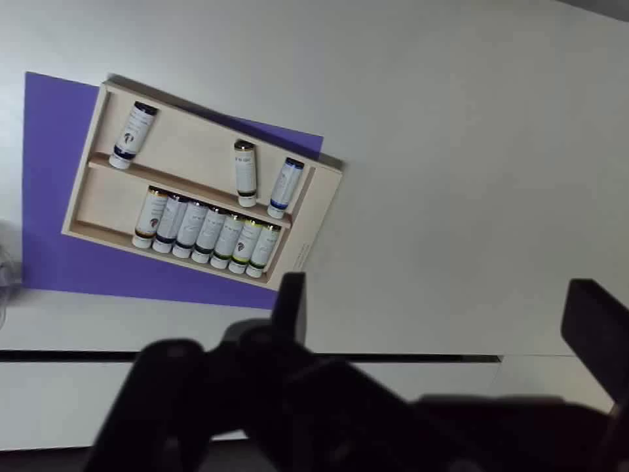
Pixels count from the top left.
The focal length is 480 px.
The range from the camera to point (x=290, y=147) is 61.3 centimetres.
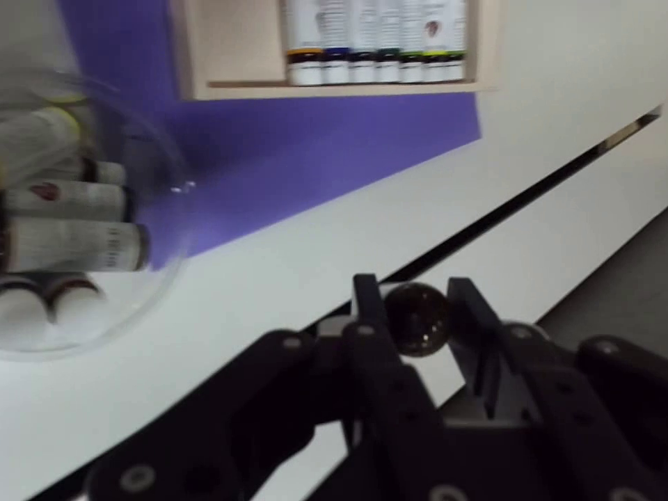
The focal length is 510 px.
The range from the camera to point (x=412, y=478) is 7.2 centimetres.
